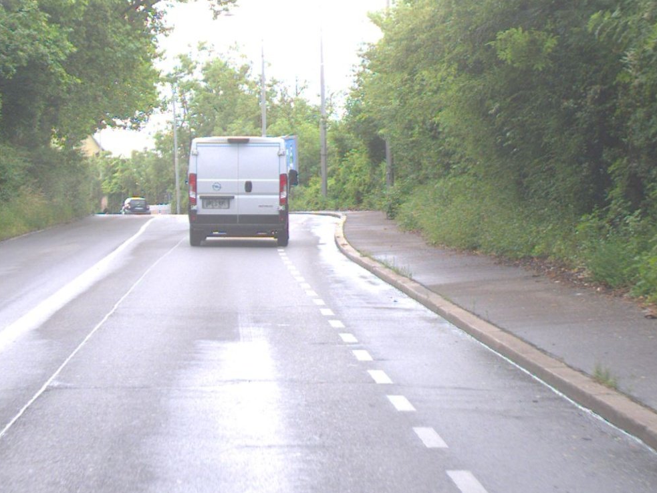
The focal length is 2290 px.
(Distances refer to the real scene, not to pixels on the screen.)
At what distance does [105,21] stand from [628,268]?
2147 inches

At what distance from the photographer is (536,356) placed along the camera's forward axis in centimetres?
1834

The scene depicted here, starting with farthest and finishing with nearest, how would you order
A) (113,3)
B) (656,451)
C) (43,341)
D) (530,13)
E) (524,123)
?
1. (113,3)
2. (524,123)
3. (530,13)
4. (43,341)
5. (656,451)

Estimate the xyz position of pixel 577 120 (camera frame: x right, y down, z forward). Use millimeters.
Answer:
(3403, -1720, 31510)

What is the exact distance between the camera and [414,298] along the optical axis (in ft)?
89.0

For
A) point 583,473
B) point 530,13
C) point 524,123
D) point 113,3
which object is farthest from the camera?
point 113,3

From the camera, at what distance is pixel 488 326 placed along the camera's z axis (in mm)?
21612

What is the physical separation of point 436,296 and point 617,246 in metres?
2.42

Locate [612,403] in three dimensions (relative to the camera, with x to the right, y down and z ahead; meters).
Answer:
(1.81, 0.99, 14.71)

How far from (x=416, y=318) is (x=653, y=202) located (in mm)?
5150

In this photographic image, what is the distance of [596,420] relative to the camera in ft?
47.0

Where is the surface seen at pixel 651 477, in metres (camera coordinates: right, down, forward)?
(1.60, 1.14, 11.48)

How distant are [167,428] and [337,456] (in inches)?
63.7

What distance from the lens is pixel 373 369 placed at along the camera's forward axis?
17.7m

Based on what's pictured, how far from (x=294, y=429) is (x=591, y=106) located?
16.2 m

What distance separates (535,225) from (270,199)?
11.9 metres

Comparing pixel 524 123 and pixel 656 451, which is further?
pixel 524 123

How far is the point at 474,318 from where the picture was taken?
22.7m

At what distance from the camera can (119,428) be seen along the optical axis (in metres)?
13.4

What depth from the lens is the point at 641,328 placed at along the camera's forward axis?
20.0 metres

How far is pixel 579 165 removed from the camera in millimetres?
32420

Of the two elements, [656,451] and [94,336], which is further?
[94,336]
